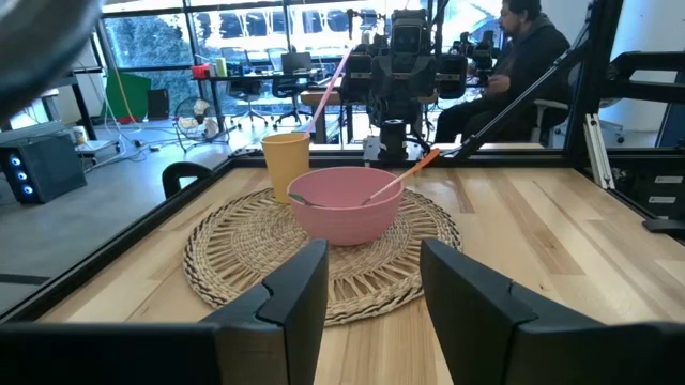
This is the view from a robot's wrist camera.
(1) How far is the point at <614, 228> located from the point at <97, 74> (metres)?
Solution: Just about 5.6m.
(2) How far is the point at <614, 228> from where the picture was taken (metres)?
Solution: 0.5m from the camera.
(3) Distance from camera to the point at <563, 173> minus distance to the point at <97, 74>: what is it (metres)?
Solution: Around -3.8m, I think.
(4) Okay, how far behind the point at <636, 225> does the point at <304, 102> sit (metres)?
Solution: Around 1.5m, I think.
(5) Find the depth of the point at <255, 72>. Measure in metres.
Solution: The depth is 4.4m.
